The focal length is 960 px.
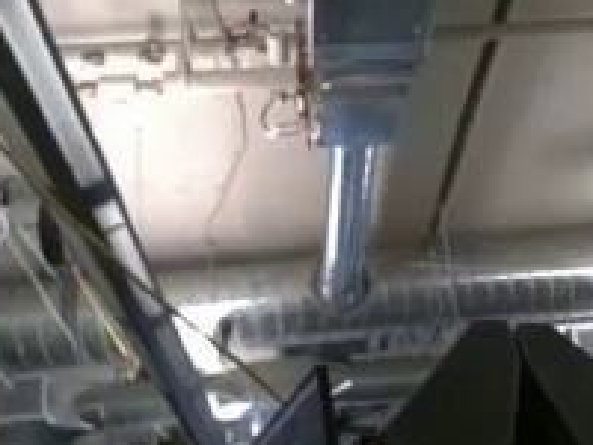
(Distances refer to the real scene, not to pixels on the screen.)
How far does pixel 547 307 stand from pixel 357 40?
2591 mm

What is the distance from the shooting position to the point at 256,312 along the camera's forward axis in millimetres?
4785

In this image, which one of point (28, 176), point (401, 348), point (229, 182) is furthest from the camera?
point (401, 348)

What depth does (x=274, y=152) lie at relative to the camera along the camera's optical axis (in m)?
3.941

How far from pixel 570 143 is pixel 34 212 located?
7.601 ft

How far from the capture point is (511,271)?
15.685 feet

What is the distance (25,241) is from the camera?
172.33 inches

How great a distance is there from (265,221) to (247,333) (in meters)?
0.673

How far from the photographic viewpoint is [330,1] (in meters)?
2.689

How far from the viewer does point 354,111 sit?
322.3 cm

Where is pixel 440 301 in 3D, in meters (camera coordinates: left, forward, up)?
(-0.740, 4.855, -0.397)

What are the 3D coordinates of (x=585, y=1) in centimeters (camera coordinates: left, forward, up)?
(-101.3, 325.1, 77.2)

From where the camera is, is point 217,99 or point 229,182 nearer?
point 217,99

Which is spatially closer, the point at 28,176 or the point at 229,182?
the point at 28,176

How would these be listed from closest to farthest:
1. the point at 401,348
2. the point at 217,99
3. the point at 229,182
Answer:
the point at 217,99 < the point at 229,182 < the point at 401,348

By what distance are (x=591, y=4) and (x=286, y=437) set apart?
2340mm

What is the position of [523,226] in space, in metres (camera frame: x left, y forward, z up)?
(-1.163, 4.819, -0.024)

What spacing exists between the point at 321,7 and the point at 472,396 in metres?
2.706

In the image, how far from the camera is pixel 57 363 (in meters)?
4.960

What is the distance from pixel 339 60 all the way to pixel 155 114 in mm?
1021

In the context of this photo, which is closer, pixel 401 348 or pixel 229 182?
pixel 229 182

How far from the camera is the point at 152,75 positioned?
132.82 inches

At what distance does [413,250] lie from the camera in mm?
4942
